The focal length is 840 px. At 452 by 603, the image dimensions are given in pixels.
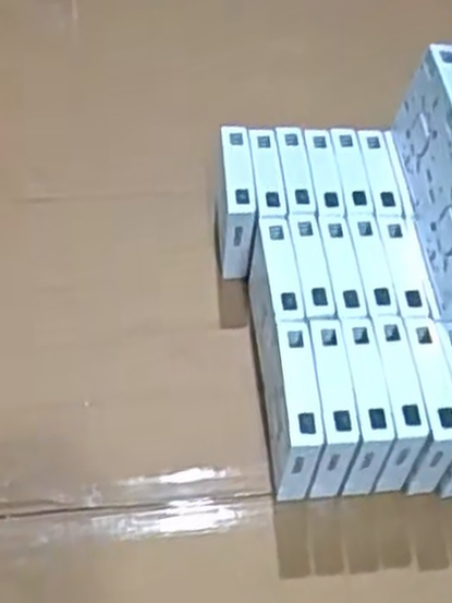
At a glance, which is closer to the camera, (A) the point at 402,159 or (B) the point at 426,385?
(B) the point at 426,385

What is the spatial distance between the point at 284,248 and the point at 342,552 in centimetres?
20.3

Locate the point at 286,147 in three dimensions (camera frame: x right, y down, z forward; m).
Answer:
(0.048, -0.119, 0.648)

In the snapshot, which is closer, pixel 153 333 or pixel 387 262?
pixel 387 262

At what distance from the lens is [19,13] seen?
0.926 meters

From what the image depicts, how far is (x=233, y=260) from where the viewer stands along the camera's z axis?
2.126 ft

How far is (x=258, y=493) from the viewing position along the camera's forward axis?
576mm

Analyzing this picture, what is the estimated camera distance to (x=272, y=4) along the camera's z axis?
0.906 metres

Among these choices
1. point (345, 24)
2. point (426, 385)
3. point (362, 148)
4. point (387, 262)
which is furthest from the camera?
point (345, 24)

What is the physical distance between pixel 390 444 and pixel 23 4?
0.666 m

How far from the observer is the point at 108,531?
22.43 inches

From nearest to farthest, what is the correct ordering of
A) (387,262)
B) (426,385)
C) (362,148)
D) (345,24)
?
(426,385) → (387,262) → (362,148) → (345,24)

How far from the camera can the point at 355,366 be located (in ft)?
1.789

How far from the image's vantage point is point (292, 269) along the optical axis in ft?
1.913

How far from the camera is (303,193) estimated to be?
620 millimetres

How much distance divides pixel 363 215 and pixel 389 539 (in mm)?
222

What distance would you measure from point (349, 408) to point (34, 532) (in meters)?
0.217

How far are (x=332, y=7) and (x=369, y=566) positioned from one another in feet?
1.970

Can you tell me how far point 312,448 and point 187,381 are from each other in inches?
5.82

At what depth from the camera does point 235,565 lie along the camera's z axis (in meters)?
0.556

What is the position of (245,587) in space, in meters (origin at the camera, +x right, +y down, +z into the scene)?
(0.012, 0.175, 0.547)

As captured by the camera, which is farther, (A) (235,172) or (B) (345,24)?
(B) (345,24)

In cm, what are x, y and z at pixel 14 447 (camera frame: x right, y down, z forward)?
(-14.4, 9.8, 59.2)
